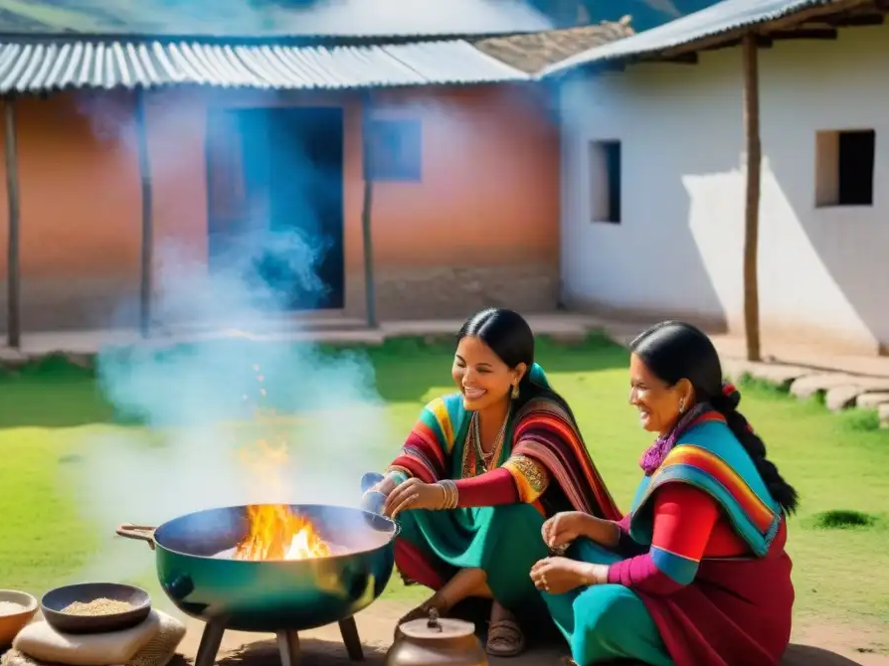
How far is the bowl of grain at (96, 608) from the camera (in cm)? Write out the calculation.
Edge pixels: (41, 610), (151, 605)
Physical size ≈ 36.9 cm
Apparent size = √((151 − 41)² + (610 − 605)²) = 110 px
Focal length ≈ 1390 px
Depth = focal length × physical size ÷ apparent size = 1390 × 36.9 ÷ 110 = 466.3 cm
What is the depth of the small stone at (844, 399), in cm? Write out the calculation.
Edge pixels: (824, 397), (857, 397)
Physical size ≈ 23.2 cm
Apparent size = 857 − 824 = 33 px
Depth = focal length × physical size ÷ apparent size = 1390 × 23.2 ÷ 33 = 977.2 cm
